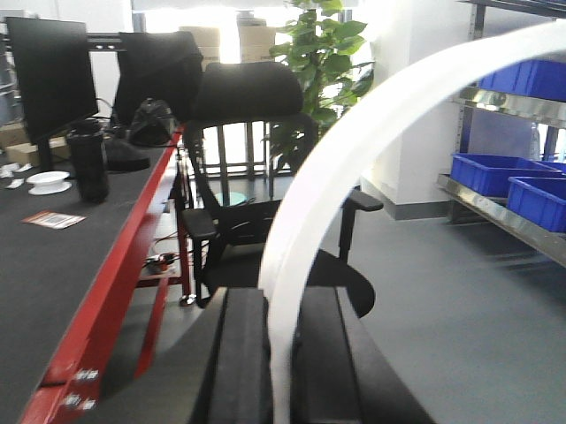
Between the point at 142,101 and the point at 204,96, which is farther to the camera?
the point at 142,101

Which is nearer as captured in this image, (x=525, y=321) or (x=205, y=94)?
(x=205, y=94)

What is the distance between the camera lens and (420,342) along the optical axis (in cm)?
180.8

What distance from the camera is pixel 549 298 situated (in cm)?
208.7

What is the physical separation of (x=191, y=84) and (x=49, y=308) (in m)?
1.60

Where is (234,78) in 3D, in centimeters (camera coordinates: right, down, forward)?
(-14.6, -44.5, 169.8)

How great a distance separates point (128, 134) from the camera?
70.31 inches

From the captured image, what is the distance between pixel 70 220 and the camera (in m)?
0.96

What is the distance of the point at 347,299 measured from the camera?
0.10 meters

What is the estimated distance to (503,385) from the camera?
1.58 metres

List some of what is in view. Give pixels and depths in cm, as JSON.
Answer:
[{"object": "white curved PVC pipe", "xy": [354, 149], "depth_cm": 9.2}, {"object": "monitor", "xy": [48, 79], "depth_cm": 138.8}]

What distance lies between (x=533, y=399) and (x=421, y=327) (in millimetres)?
486

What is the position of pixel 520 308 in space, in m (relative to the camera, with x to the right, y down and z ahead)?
(1.132, 0.530, 2.014)

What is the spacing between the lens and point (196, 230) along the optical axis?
138.2 centimetres

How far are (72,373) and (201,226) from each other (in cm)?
86.9

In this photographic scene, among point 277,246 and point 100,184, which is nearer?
point 277,246

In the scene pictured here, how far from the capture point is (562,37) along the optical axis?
0.09 meters

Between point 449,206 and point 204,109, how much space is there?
77.08 inches
